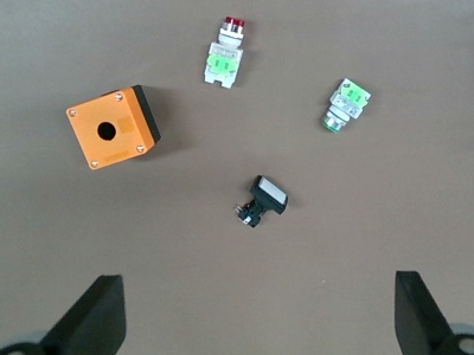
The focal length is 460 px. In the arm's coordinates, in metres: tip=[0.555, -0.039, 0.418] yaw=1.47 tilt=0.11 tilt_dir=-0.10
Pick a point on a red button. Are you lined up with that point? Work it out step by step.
Red button: at (224, 53)
Going straight down, the gripper lands at: (283, 93)
Gap right in the image: about -0.069 m
Gap up in the image: about 0.053 m
Image right, in the arm's axes = (cos(yaw), sin(yaw)) = (cos(1.47), sin(1.47)) = (0.101, 0.995)
Image up, in the arm's axes = (-sin(yaw), cos(yaw)) = (-0.995, 0.101)
Move = gap right * image right + gap up * image up = -0.069 * (0.101, 0.995) + 0.053 * (-0.995, 0.101) = (-0.060, -0.063) m
Target = tip + move = (0.555, -0.039) + (-0.060, -0.063) = (0.495, -0.102) m
Length of the move = sqrt((-0.060)^2 + (-0.063)^2) = 0.087 m
Lined up (within 0.02 m)? 0.087 >= 0.02, so no
